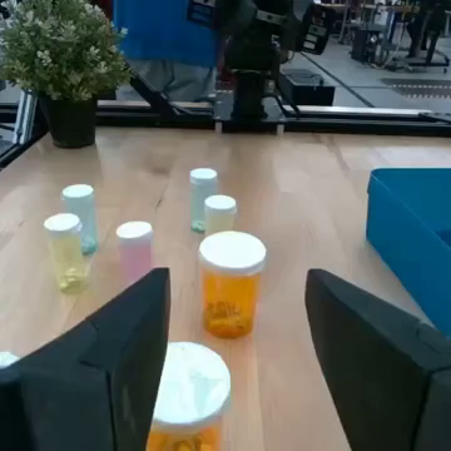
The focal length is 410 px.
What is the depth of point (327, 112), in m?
0.746
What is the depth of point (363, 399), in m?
0.078
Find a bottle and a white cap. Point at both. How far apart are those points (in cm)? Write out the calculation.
Bottle: pixel (79, 193), depth ~ 35.6 cm
White cap: pixel (232, 251), depth ~ 27.7 cm
Difference in the image plane ~ 13.5 cm
Depth difference = 35.6 - 27.7 = 7.9 cm
Distance = sqrt(difference in the image plane**2 + depth difference**2) = sqrt(13.5**2 + 7.9**2) = 15.6 cm
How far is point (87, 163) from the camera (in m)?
0.584
